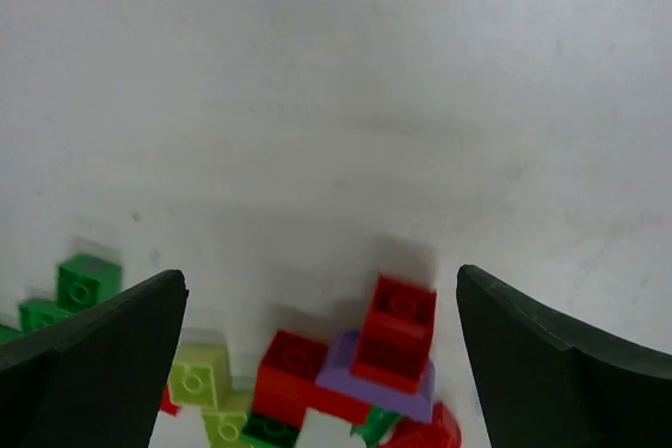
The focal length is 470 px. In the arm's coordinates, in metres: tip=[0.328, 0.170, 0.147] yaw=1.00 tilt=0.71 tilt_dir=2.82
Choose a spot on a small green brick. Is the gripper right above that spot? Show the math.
Small green brick: pixel (199, 376)
Going straight down, the gripper lands at: (372, 211)
Gap right in the image ≈ -0.105 m
Gap up in the image ≈ -0.102 m
Image right, in the arm's axes = (cos(yaw), sin(yaw)) = (cos(1.00), sin(1.00)) = (0.540, 0.841)
Image up, in the arm's axes = (-sin(yaw), cos(yaw)) = (-0.841, 0.540)
Move = gap right * image right + gap up * image up = -0.105 * (0.540, 0.841) + (-0.102) * (-0.841, 0.540) = (0.029, -0.143) m
New position = tip + move = (0.328, 0.170) + (0.029, -0.143) = (0.357, 0.027) m
Distance to move = sqrt(0.029^2 + (-0.143)^2) = 0.146 m
Lined up (within 0.02 m)? 0.146 >= 0.02, so no
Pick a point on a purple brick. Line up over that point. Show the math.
Purple brick: pixel (336, 376)
Going straight down, the gripper lands at: (372, 211)
Gap right in the image ≈ -0.014 m
Gap up in the image ≈ -0.079 m
Image right, in the arm's axes = (cos(yaw), sin(yaw)) = (cos(1.00), sin(1.00)) = (0.540, 0.841)
Image up, in the arm's axes = (-sin(yaw), cos(yaw)) = (-0.841, 0.540)
Move = gap right * image right + gap up * image up = -0.014 * (0.540, 0.841) + (-0.079) * (-0.841, 0.540) = (0.059, -0.054) m
New position = tip + move = (0.328, 0.170) + (0.059, -0.054) = (0.387, 0.116) m
Distance to move = sqrt(0.059^2 + (-0.054)^2) = 0.080 m
Lined up to begin with (within 0.02 m)? 0.080 >= 0.02, so no
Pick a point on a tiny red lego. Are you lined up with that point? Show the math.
Tiny red lego: pixel (399, 326)
Going straight down, the gripper lands at: (372, 211)
Gap right in the image ≈ 0.019 m
Gap up in the image ≈ -0.047 m
Image right, in the arm's axes = (cos(yaw), sin(yaw)) = (cos(1.00), sin(1.00)) = (0.540, 0.841)
Image up, in the arm's axes = (-sin(yaw), cos(yaw)) = (-0.841, 0.540)
Move = gap right * image right + gap up * image up = 0.019 * (0.540, 0.841) + (-0.047) * (-0.841, 0.540) = (0.050, -0.009) m
New position = tip + move = (0.328, 0.170) + (0.050, -0.009) = (0.378, 0.161) m
Distance to move = sqrt(0.050^2 + (-0.009)^2) = 0.051 m
Lined up (within 0.02 m)? 0.051 >= 0.02, so no
